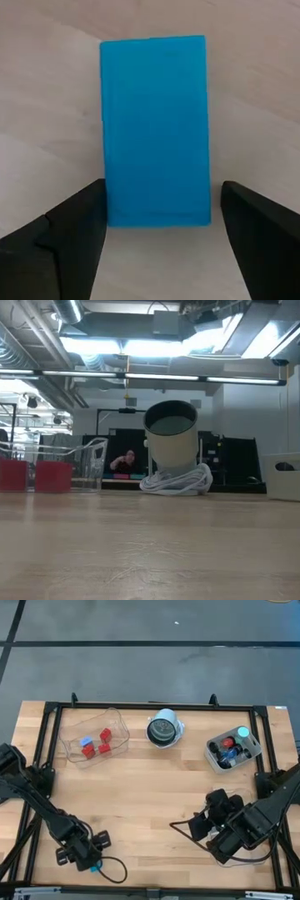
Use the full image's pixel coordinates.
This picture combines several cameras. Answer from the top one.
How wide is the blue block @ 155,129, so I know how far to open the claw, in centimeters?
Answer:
Probably around 3.3 cm.
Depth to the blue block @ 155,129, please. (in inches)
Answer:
About 3.5 in from the camera.
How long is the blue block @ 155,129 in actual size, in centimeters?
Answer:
around 5.9 cm
